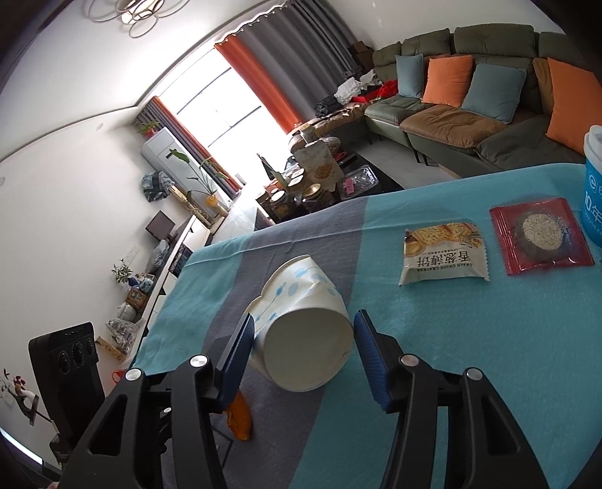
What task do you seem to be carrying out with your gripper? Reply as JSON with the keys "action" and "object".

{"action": "grasping", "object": "paper cup"}

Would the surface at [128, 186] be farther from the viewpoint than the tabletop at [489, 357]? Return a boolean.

true

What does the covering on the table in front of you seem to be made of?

It seems to be made of fabric.

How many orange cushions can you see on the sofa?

Two orange cushions

